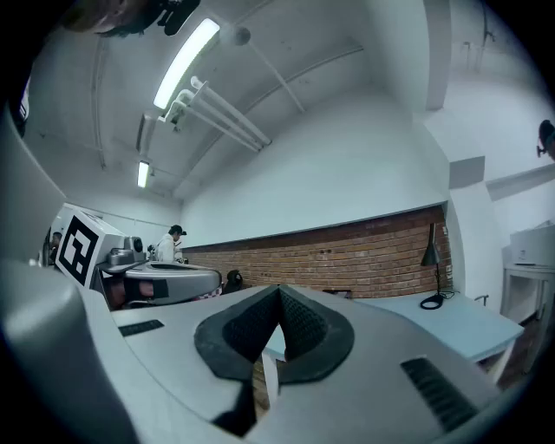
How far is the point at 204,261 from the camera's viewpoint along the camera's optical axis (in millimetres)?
2563

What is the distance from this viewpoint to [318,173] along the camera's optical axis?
123.8 cm

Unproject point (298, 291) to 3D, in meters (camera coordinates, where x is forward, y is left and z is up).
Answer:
(0.096, -0.015, -0.057)

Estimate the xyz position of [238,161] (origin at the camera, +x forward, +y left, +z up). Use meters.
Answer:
(2.210, 0.767, 1.073)

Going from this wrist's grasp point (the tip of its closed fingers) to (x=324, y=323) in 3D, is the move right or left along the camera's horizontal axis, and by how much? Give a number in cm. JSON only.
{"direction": "right", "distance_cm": 2.9}

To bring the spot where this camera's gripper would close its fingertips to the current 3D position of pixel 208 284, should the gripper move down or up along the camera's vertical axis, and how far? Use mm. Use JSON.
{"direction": "down", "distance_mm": 19}

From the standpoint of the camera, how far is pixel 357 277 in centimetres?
97.3

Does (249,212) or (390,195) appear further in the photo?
(249,212)

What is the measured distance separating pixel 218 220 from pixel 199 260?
130.6 cm

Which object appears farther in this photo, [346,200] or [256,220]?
[256,220]

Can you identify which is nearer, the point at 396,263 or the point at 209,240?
the point at 396,263

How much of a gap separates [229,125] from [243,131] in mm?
205

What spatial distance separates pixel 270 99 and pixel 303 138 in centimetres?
75.0

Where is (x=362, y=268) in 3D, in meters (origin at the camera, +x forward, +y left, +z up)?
(0.968, -0.703, -0.408)

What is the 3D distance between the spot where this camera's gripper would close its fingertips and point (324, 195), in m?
1.172

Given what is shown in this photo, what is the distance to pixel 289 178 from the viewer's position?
57.07 inches

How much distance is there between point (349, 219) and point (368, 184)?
0.343 meters

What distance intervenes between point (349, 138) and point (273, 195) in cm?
103.1

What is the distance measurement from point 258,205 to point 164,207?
3878mm

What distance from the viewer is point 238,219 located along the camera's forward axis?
1.853m

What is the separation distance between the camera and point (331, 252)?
1.156m

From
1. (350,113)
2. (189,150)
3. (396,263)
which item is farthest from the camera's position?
(189,150)

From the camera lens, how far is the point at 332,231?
46.89 inches

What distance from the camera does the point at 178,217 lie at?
375.2 centimetres

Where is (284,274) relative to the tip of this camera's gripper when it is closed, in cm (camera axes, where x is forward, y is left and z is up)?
(128.7, -6.0, -54.9)

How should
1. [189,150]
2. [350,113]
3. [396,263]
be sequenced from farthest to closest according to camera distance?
[189,150] → [350,113] → [396,263]

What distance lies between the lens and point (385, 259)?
2.872ft
